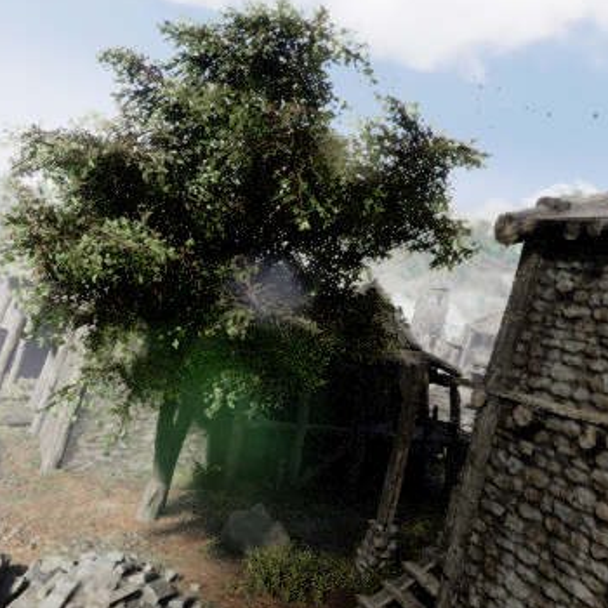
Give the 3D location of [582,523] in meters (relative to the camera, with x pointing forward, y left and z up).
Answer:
(7.77, -3.66, -2.78)

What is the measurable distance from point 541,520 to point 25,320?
67.7 ft

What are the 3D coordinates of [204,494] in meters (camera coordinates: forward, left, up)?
(18.60, 3.06, -5.67)

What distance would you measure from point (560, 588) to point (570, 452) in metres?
1.66

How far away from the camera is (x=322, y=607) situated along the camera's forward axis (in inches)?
484

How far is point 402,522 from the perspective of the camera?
1897 cm

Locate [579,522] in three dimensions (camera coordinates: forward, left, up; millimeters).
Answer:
(7815, -3640, -2775)

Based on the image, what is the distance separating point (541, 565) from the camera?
26.8 feet

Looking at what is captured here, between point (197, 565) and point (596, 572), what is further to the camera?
point (197, 565)

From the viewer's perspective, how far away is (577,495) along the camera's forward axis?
25.9 ft

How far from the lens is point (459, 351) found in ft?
222

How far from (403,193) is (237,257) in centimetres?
413

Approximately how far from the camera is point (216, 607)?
12096mm

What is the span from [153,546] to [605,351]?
11.3 metres

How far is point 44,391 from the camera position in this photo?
76.6 ft

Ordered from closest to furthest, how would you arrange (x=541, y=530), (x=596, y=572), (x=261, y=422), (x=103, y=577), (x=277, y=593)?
(x=596, y=572), (x=541, y=530), (x=103, y=577), (x=277, y=593), (x=261, y=422)

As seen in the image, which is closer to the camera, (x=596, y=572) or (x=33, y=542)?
(x=596, y=572)

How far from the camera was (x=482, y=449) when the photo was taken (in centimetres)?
935

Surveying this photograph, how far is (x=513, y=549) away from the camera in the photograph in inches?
339

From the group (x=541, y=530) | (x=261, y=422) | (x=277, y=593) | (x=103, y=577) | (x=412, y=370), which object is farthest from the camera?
(x=261, y=422)

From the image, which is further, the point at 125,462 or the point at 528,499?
the point at 125,462

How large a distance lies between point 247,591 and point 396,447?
14.0 feet

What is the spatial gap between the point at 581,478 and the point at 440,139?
7.07 meters
